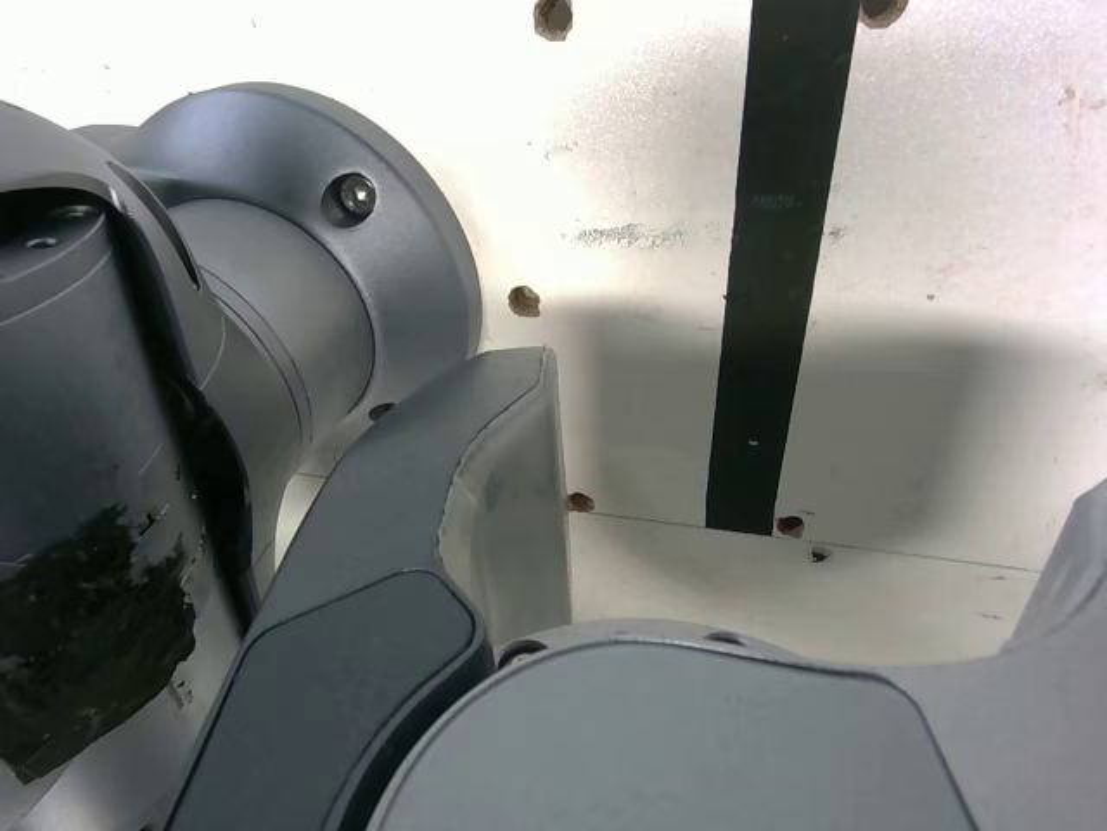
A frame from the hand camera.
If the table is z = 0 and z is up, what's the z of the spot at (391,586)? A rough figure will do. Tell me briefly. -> It's 116 millimeters up.
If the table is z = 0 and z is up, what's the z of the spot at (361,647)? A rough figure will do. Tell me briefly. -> Its height is 124 millimeters.
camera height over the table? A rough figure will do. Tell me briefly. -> The camera is at 160 millimeters.
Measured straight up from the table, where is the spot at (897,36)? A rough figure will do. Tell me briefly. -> It's 0 millimeters up.
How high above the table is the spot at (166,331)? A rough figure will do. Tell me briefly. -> It's 84 millimeters up.
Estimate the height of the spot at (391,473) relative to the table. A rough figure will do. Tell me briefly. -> It's 99 millimeters up.
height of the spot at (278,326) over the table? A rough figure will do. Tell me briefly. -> Its height is 52 millimeters.
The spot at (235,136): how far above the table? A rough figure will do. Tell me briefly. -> It's 16 millimeters up.
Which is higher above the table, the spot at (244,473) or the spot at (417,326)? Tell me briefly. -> It's the spot at (244,473).
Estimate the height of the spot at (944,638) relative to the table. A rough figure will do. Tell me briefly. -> It's 0 millimeters up.
